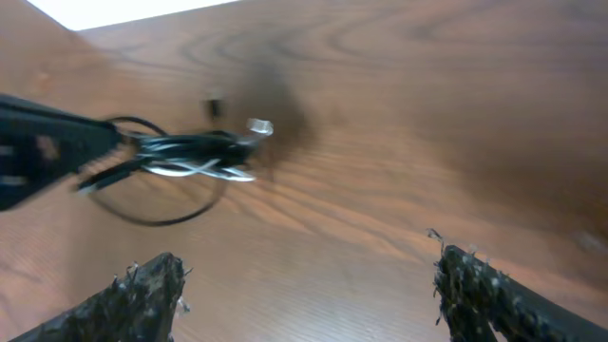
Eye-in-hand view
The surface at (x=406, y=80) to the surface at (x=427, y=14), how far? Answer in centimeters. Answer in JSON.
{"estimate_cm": 8.8}

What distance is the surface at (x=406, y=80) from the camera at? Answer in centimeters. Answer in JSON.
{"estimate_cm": 33.0}

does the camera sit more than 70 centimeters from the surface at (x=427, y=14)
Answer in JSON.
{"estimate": false}

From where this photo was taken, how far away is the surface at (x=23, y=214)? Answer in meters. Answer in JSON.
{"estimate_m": 0.584}

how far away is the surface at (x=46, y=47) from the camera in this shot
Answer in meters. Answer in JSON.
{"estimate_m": 0.784}

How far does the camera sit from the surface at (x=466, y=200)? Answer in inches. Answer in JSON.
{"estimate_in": 10.3}

